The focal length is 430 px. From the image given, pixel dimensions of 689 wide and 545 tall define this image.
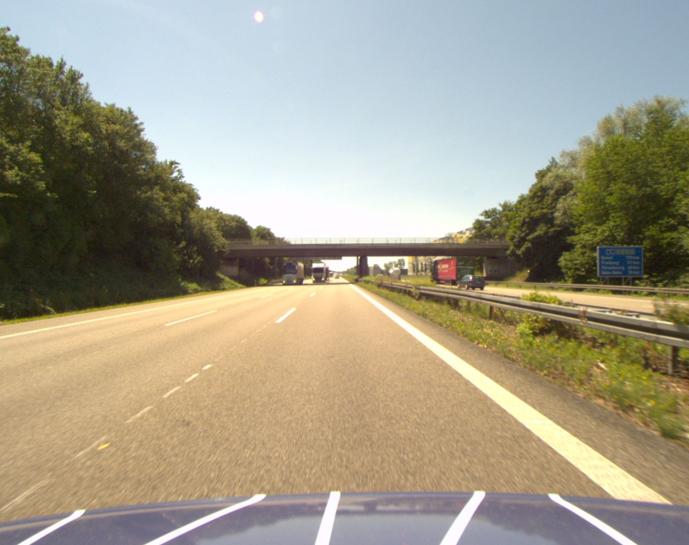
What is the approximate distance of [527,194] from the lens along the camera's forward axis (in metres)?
65.7

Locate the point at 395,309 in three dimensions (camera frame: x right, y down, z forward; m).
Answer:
(2.19, 1.64, 18.53)

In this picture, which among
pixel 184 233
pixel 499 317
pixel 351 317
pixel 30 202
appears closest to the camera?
pixel 499 317

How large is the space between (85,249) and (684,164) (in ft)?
162

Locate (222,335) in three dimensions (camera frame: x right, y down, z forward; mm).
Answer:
(-3472, 1799, 11947)

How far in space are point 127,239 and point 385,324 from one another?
98.6 ft

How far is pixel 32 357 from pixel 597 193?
52986 millimetres

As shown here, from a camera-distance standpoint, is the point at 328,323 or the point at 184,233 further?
the point at 184,233

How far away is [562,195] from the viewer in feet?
207

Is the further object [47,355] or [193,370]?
[47,355]

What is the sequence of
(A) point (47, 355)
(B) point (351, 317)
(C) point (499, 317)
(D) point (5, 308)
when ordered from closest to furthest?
(A) point (47, 355), (C) point (499, 317), (B) point (351, 317), (D) point (5, 308)

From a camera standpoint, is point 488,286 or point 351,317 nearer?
point 351,317

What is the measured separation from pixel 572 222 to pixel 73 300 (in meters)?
58.2

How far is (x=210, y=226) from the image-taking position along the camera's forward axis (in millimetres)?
54212

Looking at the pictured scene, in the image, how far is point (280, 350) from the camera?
947 cm

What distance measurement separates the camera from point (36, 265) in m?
25.2

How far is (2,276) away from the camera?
812 inches

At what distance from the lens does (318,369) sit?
7.50 meters

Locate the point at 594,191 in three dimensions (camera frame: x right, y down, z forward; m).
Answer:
(27.29, -8.81, 47.41)

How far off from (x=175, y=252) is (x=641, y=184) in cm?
4659

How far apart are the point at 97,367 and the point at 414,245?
6594 cm

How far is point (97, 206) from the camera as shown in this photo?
28.6 metres

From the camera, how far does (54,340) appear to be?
1186 centimetres
